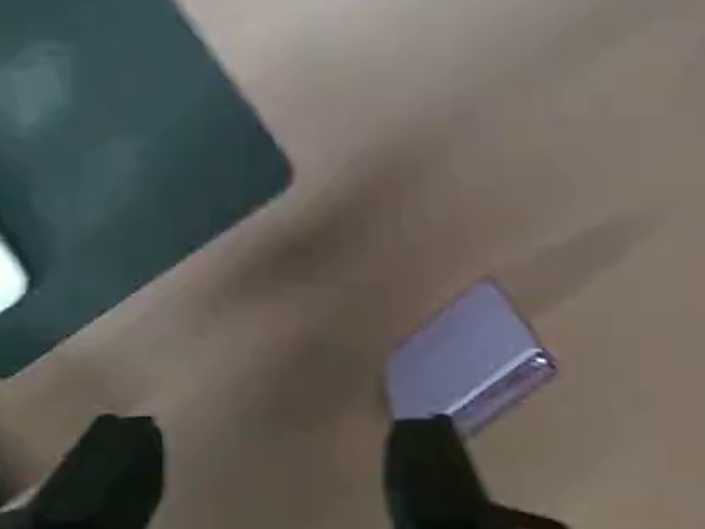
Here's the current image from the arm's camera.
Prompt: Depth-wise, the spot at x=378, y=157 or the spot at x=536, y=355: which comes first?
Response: The spot at x=536, y=355

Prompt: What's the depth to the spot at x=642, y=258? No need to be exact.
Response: 36 cm

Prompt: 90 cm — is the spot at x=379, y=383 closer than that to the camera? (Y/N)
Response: Y

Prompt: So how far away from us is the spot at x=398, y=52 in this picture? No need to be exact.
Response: 32 cm

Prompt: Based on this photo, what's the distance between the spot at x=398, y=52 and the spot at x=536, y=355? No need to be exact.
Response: 16 cm

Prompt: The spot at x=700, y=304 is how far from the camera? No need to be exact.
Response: 37 cm

